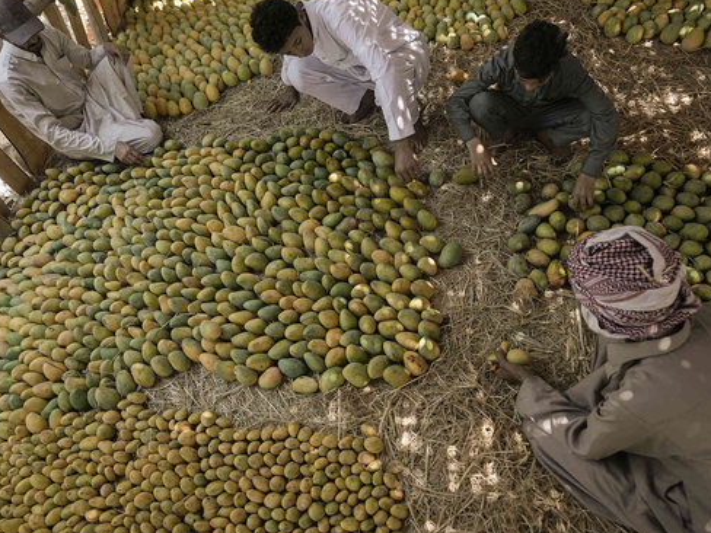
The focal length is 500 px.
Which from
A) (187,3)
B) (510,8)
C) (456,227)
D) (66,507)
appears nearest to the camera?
(66,507)

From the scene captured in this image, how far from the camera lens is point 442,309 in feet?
8.43

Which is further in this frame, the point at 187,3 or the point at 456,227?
the point at 187,3

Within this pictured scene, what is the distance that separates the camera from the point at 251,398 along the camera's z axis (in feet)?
8.27

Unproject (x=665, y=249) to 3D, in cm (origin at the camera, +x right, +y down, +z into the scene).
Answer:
(90, -5, 140)

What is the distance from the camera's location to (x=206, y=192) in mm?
3195

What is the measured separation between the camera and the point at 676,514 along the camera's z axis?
65.8 inches

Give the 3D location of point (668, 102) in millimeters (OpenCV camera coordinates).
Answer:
(1955, -1024, 3035)

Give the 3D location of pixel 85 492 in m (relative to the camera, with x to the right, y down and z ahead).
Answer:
(-1.20, 1.01, 2.30)

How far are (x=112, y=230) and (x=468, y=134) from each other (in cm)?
219

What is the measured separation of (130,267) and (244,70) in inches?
75.8

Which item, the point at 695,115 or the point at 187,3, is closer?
the point at 695,115

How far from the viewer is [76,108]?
3820 mm

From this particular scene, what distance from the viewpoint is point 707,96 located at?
300 centimetres

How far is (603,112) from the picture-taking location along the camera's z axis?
7.74 ft

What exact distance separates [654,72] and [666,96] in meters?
0.24

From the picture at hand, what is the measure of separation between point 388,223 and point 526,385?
1.14 meters

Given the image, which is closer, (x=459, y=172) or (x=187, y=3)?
(x=459, y=172)

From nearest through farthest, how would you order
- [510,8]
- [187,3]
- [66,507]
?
[66,507]
[510,8]
[187,3]

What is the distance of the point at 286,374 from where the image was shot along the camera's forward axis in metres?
2.52

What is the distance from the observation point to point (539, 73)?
2.18 metres

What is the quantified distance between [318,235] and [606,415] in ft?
5.70

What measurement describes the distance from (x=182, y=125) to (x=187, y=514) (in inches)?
112
